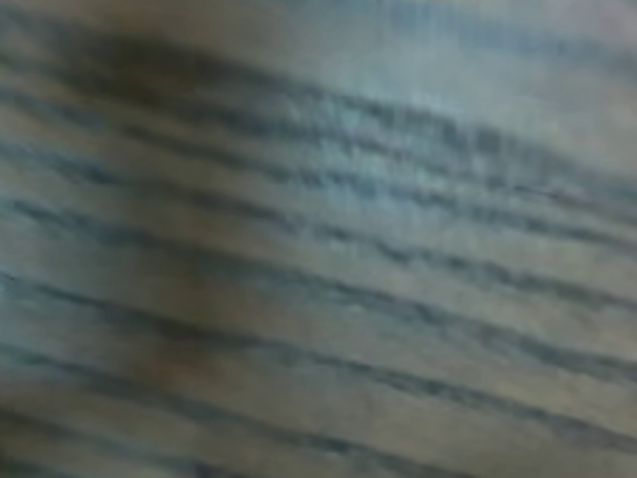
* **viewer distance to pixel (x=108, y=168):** 10.8 cm.
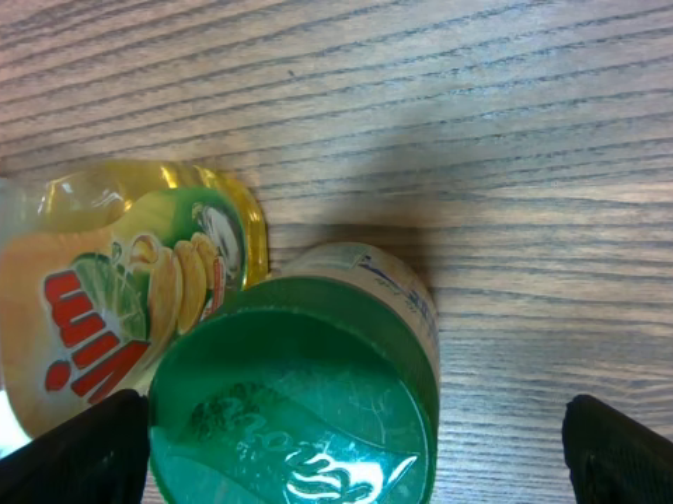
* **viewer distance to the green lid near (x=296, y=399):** 9.7 cm.
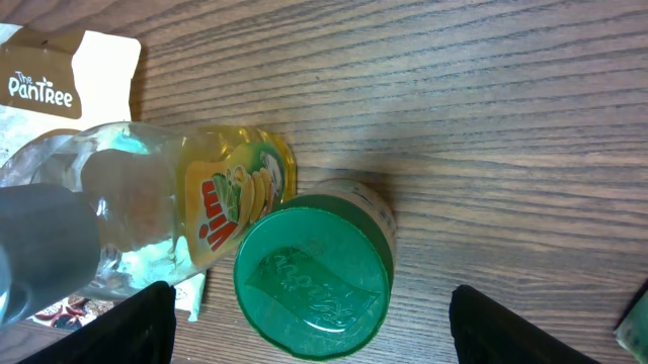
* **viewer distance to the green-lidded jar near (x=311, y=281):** 13.2 cm.
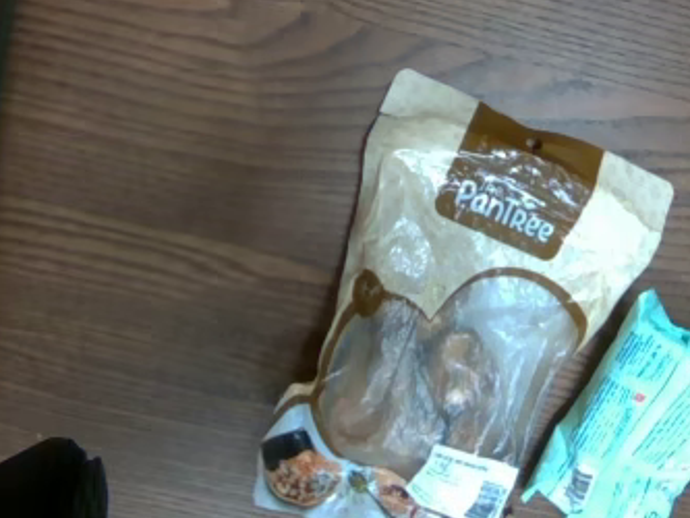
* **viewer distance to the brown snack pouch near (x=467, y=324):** 33.0 cm.
